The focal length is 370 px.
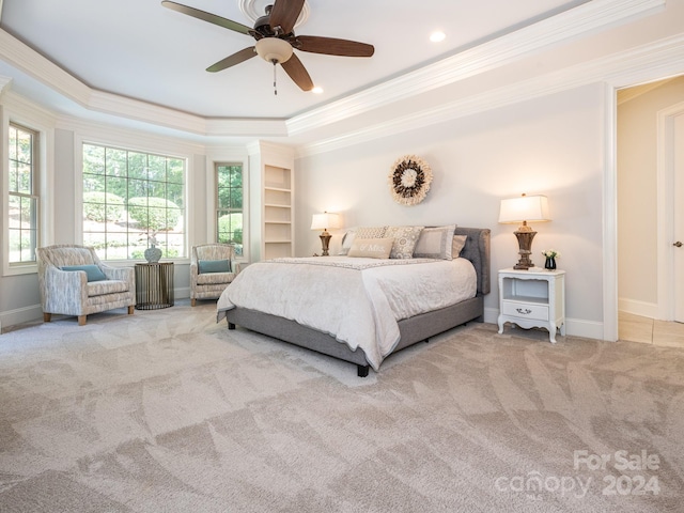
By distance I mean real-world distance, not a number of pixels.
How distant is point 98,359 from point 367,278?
2.17 m

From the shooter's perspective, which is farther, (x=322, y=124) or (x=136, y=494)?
(x=322, y=124)

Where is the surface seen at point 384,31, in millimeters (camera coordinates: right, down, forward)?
(367, -1957, 3189)

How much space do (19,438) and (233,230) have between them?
4885 mm

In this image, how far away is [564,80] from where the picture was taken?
11.6 feet

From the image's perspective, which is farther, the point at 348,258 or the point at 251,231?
the point at 251,231

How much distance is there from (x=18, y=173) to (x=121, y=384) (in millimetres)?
3626

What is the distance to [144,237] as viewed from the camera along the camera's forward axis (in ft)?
18.8

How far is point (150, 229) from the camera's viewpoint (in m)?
5.79

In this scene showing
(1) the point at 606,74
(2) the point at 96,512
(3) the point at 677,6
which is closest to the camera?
(2) the point at 96,512

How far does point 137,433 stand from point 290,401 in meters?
0.76

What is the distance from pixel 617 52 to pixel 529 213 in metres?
1.52

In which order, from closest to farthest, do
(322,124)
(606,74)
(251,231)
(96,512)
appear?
(96,512), (606,74), (322,124), (251,231)

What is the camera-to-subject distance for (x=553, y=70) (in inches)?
138

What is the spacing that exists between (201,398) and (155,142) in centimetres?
486

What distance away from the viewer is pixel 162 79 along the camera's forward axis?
4.19 meters

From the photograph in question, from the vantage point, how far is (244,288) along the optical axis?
3535mm

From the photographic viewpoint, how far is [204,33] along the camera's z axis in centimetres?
322

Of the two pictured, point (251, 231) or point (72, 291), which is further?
point (251, 231)

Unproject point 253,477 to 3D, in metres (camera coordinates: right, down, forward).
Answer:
(-0.34, 0.85, 1.41)

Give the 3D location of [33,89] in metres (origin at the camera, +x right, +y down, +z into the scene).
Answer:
(-3.29, -1.78, 3.91)

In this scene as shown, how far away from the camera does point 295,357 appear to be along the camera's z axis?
2.88 m

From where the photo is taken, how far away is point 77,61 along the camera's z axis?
377cm
